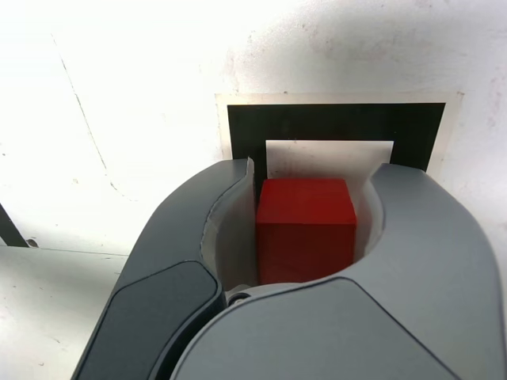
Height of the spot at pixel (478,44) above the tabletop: 0 millimeters.
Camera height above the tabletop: 142 millimeters.
